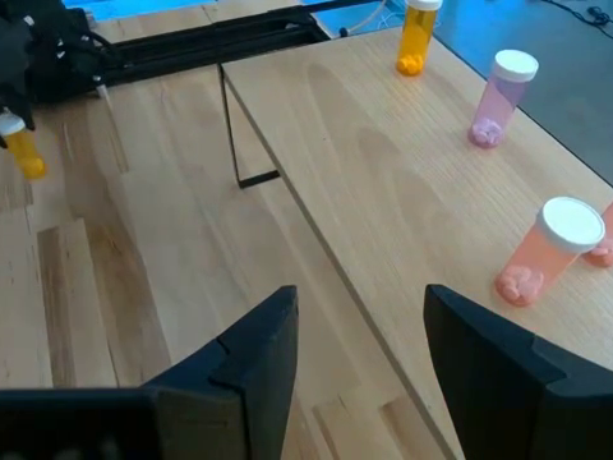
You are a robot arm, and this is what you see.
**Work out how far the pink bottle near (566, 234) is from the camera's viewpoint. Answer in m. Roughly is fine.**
0.17

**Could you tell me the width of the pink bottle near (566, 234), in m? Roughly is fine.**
0.02

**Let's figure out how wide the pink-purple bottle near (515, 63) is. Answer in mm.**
22

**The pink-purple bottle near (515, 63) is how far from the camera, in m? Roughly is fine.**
0.25

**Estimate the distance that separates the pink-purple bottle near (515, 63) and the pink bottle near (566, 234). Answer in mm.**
131

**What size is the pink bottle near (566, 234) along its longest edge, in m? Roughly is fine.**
0.06

